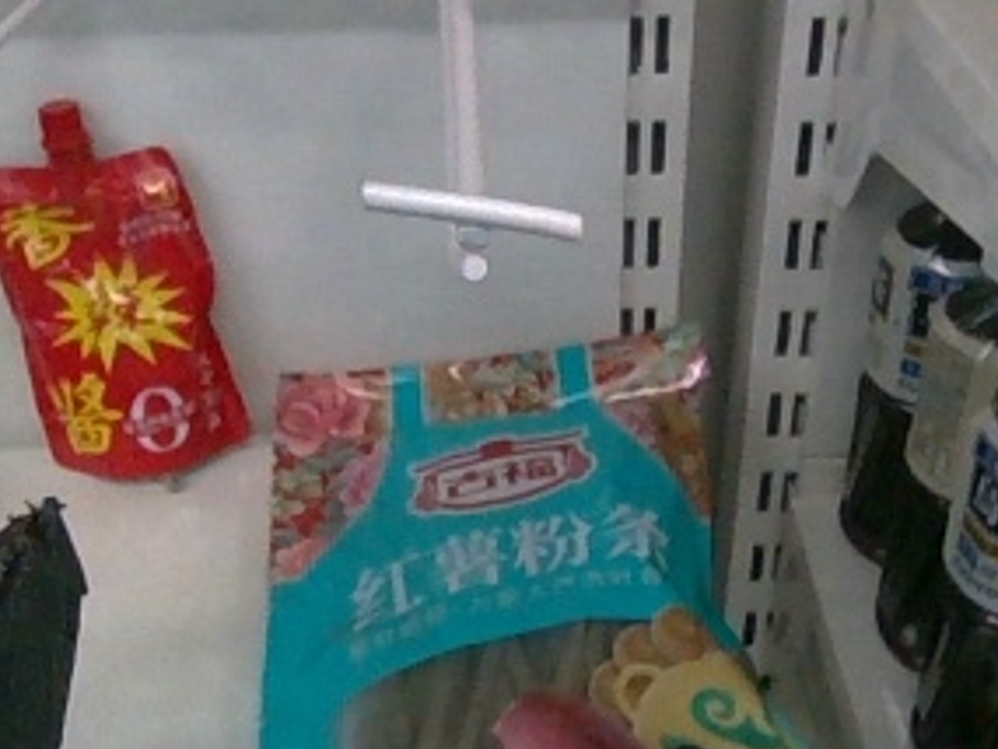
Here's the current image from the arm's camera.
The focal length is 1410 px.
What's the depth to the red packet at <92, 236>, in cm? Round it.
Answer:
Seen from the camera, the red packet at <92, 236> lies at a depth of 60 centimeters.
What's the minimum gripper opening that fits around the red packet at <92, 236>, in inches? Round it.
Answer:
The red packet at <92, 236> is roughly 3 inches across.
